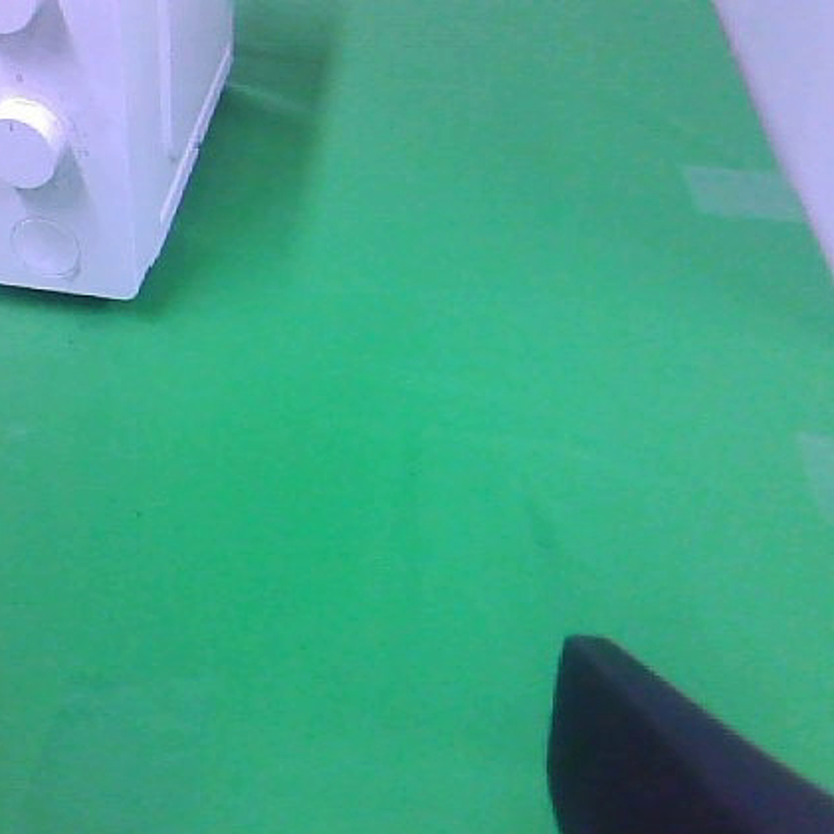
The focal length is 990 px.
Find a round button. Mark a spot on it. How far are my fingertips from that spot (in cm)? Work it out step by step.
Where the fingertips would meet: at (281, 696), depth ≈ 12.0 cm
Round button: at (22, 133), depth ≈ 44.1 cm
Forward = object depth − fingertip depth = 44.1 − 12.0 = 32.1 cm
Right of the fingertips ≈ -11.4 cm
Down from the fingertips ≈ -16.7 cm
Distance = √(forward² + right² + down²) = √(32.1² + (-11.4)² + (-16.7)²) = 37.9 cm
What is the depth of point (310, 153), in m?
0.665
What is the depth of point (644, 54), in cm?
78.7
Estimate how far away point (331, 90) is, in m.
0.725
